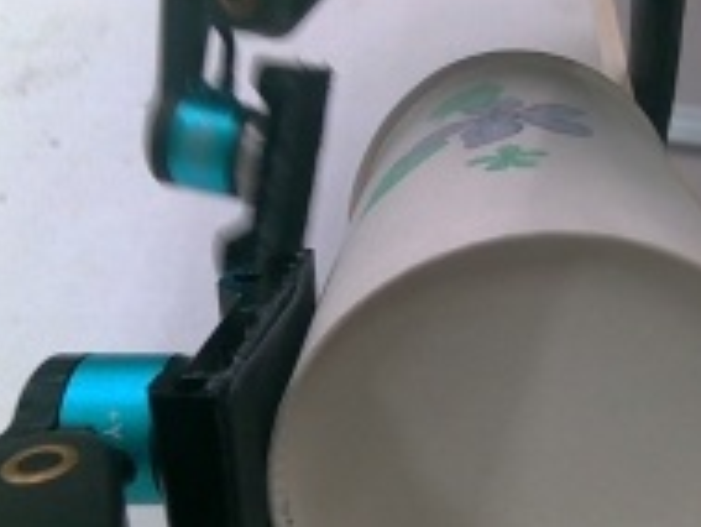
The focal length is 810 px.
What depth would a depth sensor at the camera report for pixel [224, 135]? Tell me briefly. -> Pixel [224, 135] sits about 5 in away.
Tell me how far into the scene pixel [42, 243] sits, measured from the camera. Tell me briefly. -> It's roughly 10 in from the lens.
How far is pixel [135, 176] from where the picture was taken? Tell me briefly. -> I'd estimate 11 in.
Out of pixel [324, 202] and pixel [543, 220], which one is the farther away? Tell me briefly. -> Pixel [324, 202] is more distant.
how far between pixel [135, 387] and pixel [135, 176]
Tell me briefly. -> About 8 in, straight-line.
